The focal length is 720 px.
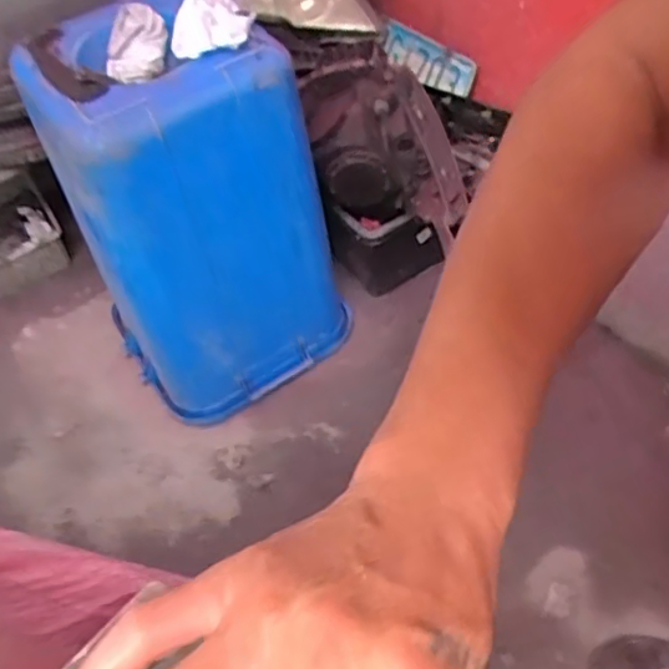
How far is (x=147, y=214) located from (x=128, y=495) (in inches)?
21.15

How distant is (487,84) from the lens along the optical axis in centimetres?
132.2

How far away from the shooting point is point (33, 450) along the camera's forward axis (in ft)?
4.59

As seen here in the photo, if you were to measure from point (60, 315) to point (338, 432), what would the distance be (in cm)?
76.0

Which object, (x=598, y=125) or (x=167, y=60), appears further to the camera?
(x=167, y=60)

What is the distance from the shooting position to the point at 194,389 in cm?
132.7

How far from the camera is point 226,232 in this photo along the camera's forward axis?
1194mm

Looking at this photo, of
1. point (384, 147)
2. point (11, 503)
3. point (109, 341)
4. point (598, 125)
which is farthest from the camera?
point (109, 341)

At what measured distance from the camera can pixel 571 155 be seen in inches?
12.57

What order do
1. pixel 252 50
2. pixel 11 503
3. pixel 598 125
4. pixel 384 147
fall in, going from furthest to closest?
pixel 11 503 → pixel 384 147 → pixel 252 50 → pixel 598 125

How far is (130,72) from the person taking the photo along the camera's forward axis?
3.743ft

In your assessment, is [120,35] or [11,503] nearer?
[120,35]

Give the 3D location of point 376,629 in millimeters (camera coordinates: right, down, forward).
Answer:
(12, 81, 194)

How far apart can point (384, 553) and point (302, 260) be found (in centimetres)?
112.0

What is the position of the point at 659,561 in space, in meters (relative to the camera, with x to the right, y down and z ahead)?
(0.533, 0.372, 1.164)

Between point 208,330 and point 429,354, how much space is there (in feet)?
3.39

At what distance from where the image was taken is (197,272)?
47.57 inches

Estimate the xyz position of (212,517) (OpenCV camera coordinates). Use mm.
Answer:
(-212, 318, 1242)

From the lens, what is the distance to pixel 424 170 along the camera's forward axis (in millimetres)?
1288

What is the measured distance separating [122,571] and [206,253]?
0.74 m

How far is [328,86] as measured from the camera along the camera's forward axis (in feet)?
4.06

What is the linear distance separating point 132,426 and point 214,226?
18.65 inches

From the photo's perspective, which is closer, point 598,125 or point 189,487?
point 598,125
